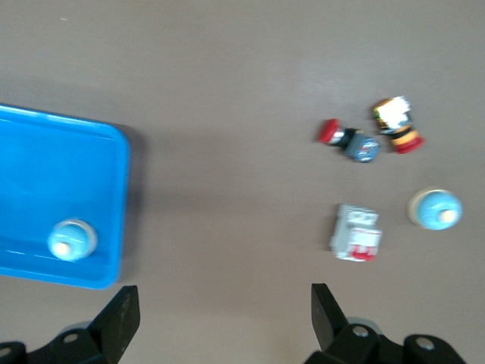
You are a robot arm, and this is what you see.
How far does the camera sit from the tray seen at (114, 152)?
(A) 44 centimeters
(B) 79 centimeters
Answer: (A)
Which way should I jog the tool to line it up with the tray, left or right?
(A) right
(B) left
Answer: (B)
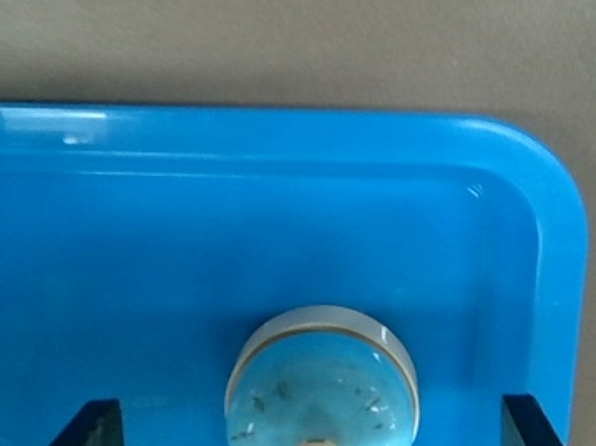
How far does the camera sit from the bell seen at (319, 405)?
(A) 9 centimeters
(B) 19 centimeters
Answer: (B)
